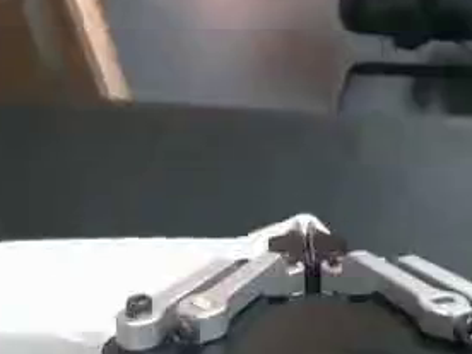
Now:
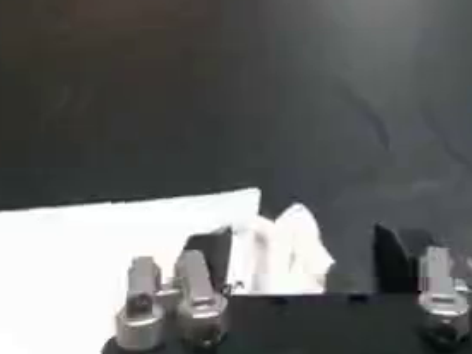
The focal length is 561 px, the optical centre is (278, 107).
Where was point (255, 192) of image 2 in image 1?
out of view
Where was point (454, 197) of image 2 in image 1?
out of view
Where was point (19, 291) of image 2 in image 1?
out of view
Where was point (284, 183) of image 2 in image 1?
out of view
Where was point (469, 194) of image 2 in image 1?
out of view
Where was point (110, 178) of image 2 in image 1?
out of view
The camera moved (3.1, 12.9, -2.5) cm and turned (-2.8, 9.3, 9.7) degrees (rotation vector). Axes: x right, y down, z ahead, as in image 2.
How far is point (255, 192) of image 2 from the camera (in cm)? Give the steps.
In image 1: out of view, so can't triangulate
Depth by eye ≈ 25.6 cm
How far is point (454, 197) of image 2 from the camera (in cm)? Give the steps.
In image 1: out of view, so can't triangulate
Depth by eye ≈ 23.9 cm
